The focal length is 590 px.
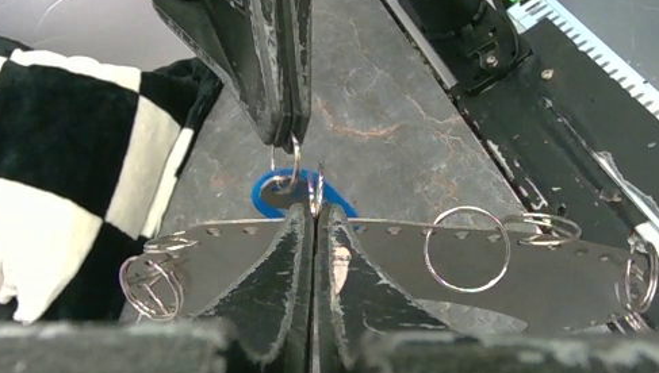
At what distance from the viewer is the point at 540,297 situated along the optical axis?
0.18 m

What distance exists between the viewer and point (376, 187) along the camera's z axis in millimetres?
545

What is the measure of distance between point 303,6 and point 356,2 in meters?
0.58

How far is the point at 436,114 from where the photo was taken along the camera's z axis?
0.55m

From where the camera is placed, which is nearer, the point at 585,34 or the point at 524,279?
the point at 524,279

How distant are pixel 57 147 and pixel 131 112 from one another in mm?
97

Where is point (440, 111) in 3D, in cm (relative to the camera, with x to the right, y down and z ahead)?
(10.5, -7.1, 54.9)

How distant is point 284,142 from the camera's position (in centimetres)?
15.9

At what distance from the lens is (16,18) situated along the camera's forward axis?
0.77 meters

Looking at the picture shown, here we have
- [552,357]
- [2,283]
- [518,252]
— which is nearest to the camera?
[552,357]

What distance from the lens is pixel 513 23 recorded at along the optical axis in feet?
1.82

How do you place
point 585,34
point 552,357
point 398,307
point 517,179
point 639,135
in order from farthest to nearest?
point 585,34, point 517,179, point 639,135, point 398,307, point 552,357

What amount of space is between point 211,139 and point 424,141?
0.943 ft

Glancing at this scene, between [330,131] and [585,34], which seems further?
[330,131]

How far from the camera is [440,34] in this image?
568 mm

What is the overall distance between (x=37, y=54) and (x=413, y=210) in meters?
0.47

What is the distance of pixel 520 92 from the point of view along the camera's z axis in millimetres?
511

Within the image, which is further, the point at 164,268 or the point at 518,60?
the point at 518,60

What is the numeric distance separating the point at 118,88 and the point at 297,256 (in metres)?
0.62

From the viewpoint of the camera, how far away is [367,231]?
6.51 inches

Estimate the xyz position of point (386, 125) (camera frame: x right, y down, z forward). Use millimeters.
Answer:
(56, -61, 576)

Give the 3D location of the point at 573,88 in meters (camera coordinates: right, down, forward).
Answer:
(0.204, -0.082, 0.484)

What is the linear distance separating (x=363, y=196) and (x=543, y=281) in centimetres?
36.8
